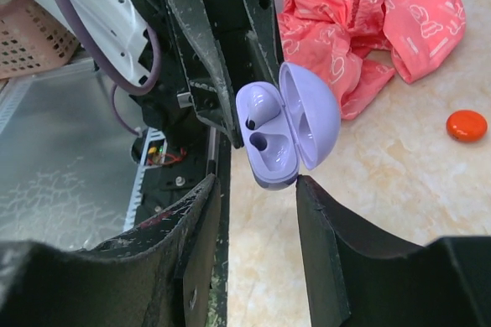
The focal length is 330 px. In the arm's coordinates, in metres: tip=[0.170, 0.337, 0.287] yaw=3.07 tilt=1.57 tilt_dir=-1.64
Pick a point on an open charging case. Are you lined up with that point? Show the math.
Open charging case: pixel (277, 159)
Spot straight below the gripper: (260, 181)
Error right in the image ≈ 0.010 m
Error up in the image ≈ 0.001 m
Image right, in the arm's axes = (cos(yaw), sin(yaw)) = (cos(3.07), sin(3.07)) = (-0.997, 0.072)
Image up, in the arm's axes = (-sin(yaw), cos(yaw)) = (-0.072, -0.997)
Move = error right × image right + error up × image up = 0.010 × (-0.997, 0.072) + 0.001 × (-0.072, -0.997) = (-0.010, 0.000) m
Goal = tip + move = (0.170, 0.337) + (-0.010, 0.000) = (0.160, 0.337) m
Distance to move = √((-0.010)² + 0.000²) = 0.010 m
Lined up (within 0.02 m)? 0.010 < 0.02, so yes
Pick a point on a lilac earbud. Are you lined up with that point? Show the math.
Lilac earbud: pixel (257, 105)
Spot straight below the gripper: (260, 181)
Error right in the image ≈ 0.005 m
Error up in the image ≈ 0.018 m
Image right, in the arm's axes = (cos(yaw), sin(yaw)) = (cos(3.07), sin(3.07)) = (-0.997, 0.072)
Image up, in the arm's axes = (-sin(yaw), cos(yaw)) = (-0.072, -0.997)
Move = error right × image right + error up × image up = 0.005 × (-0.997, 0.072) + 0.018 × (-0.072, -0.997) = (-0.006, -0.018) m
Goal = tip + move = (0.170, 0.337) + (-0.006, -0.018) = (0.164, 0.319) m
Distance to move = √((-0.006)² + (-0.018)²) = 0.019 m
Lined up (within 0.02 m)? 0.019 < 0.02, so yes
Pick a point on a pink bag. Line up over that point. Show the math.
Pink bag: pixel (369, 8)
Spot straight below the gripper: (260, 181)
Error right in the image ≈ 0.131 m
Error up in the image ≈ 0.373 m
Image right, in the arm's axes = (cos(yaw), sin(yaw)) = (cos(3.07), sin(3.07)) = (-0.997, 0.072)
Image up, in the arm's axes = (-sin(yaw), cos(yaw)) = (-0.072, -0.997)
Move = error right × image right + error up × image up = 0.131 × (-0.997, 0.072) + 0.373 × (-0.072, -0.997) = (-0.157, -0.362) m
Goal = tip + move = (0.170, 0.337) + (-0.157, -0.362) = (0.013, -0.025) m
Distance to move = √((-0.157)² + (-0.362)²) = 0.395 m
Lined up before moving (within 0.02 m)? 0.395 ≥ 0.02, so no
